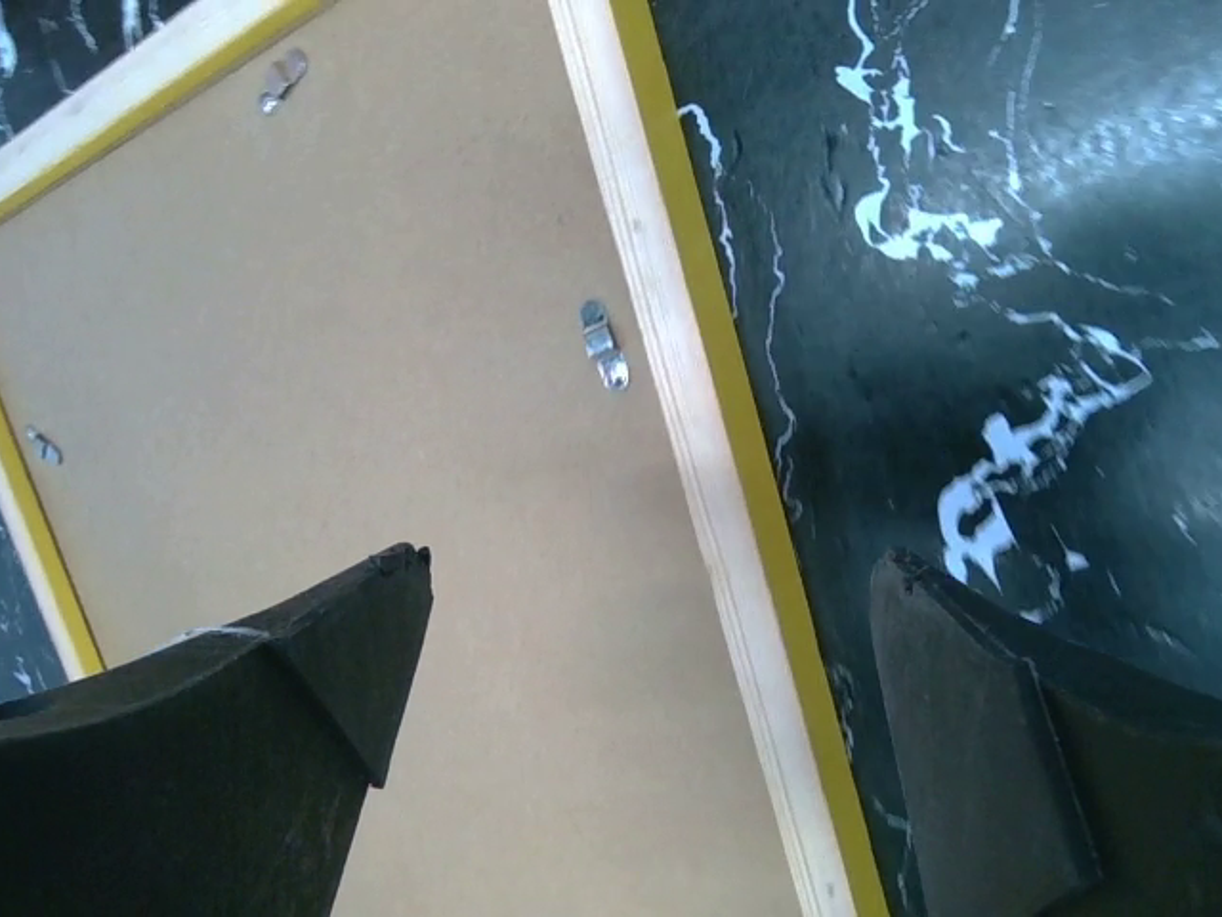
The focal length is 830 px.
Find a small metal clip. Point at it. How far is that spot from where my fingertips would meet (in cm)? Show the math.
Where the fingertips would meet: pixel (643, 565), depth ≈ 14.9 cm
Small metal clip: pixel (604, 352), depth ≈ 21.2 cm
Forward = object depth - fingertip depth = 21.2 - 14.9 = 6.3 cm
Right of the fingertips ≈ -1.3 cm
Down from the fingertips ≈ -4.7 cm
Total distance = √(forward² + right² + down²) = √(6.3² + (-1.3)² + (-4.7)²) = 8.0 cm
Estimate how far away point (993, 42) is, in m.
0.166
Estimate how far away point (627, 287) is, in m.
0.207
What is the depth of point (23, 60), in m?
0.298
